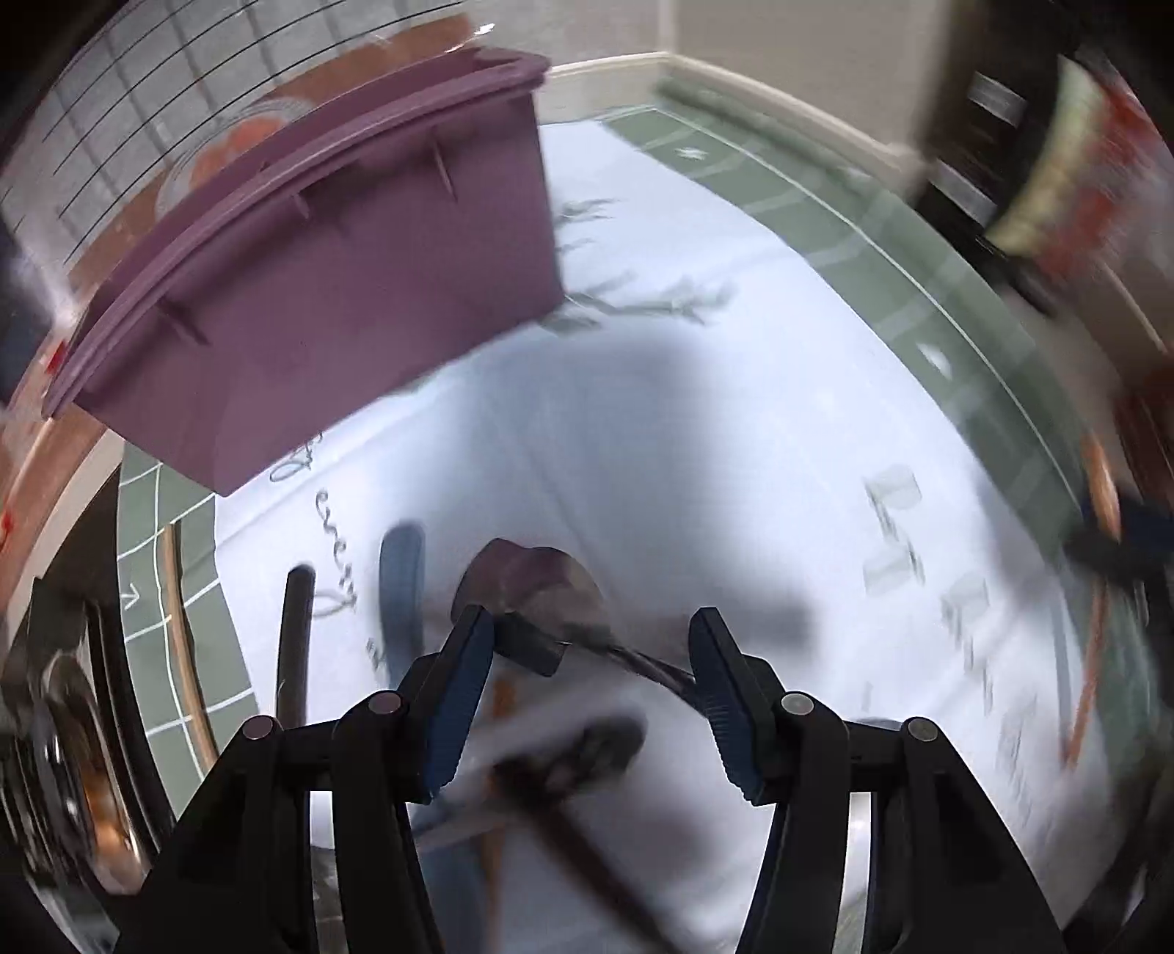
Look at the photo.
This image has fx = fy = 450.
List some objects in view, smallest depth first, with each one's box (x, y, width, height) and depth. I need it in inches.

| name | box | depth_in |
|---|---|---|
| wooden stick | [479, 675, 38, 277] | 4.4 |
| white cloth | [216, 123, 899, 828] | 5.4 |

